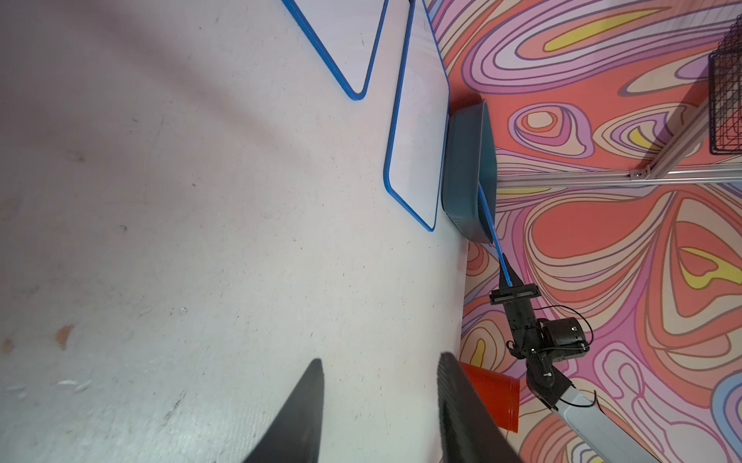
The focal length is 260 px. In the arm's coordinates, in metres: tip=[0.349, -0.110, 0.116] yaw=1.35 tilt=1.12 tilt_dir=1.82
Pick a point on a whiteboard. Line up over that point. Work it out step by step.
Whiteboard: pixel (413, 164)
Where the gripper would land: (214, 321)
Error right in the picture ~ 0.292 m
Error up in the picture ~ 0.124 m
Picture right, in the arm's axes = (cos(yaw), sin(yaw)) = (cos(1.35), sin(1.35)) = (0.219, 0.976)
Picture up, in the arm's axes = (-sin(yaw), cos(yaw)) = (-0.976, 0.219)
Move = error right * picture right + error up * picture up = 0.292 * (0.219, 0.976) + 0.124 * (-0.976, 0.219) = (-0.057, 0.312) m
New position = tip + move = (0.349, -0.110) + (-0.057, 0.312) = (0.292, 0.202) m
Distance to move = sqrt((-0.057)**2 + 0.312**2) = 0.317 m
Lined up before the move (within 0.02 m)? 0.317 >= 0.02, so no
